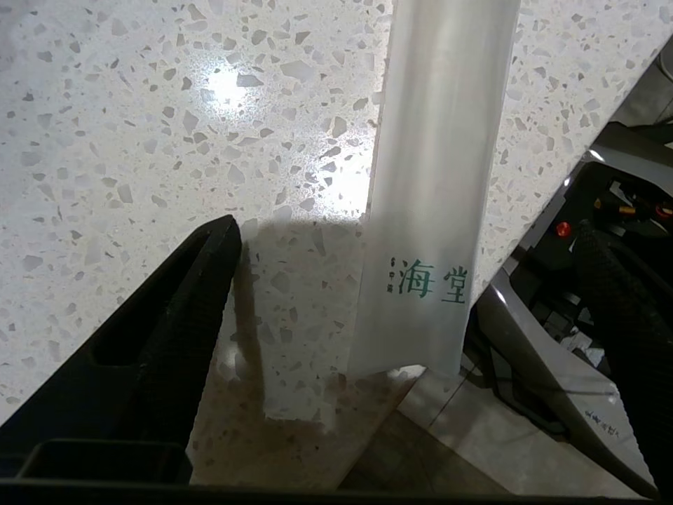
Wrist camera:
From where this photo was taken, how far away is the long whitish packet at pixel column 439, row 176? Around 11.3 centimetres.
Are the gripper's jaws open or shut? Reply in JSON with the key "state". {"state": "open"}
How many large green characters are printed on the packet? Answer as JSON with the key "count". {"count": 2}
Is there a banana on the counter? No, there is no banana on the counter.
